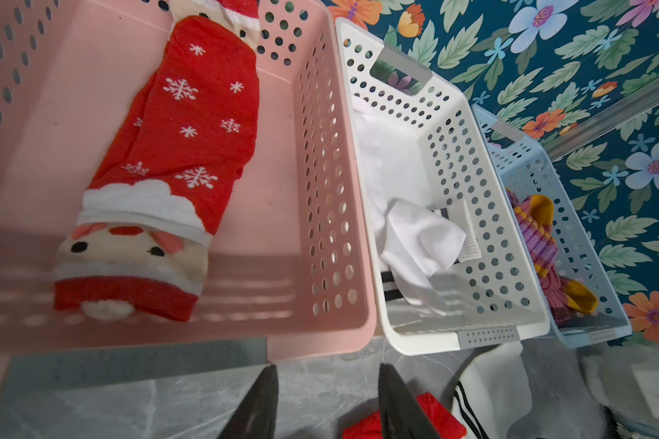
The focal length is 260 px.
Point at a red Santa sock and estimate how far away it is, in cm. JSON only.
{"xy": [131, 260], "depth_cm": 14.7}
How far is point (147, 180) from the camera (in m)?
0.17
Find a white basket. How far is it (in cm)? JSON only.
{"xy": [439, 168], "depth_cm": 37.4}
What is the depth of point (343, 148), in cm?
20.1
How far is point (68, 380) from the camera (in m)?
0.08
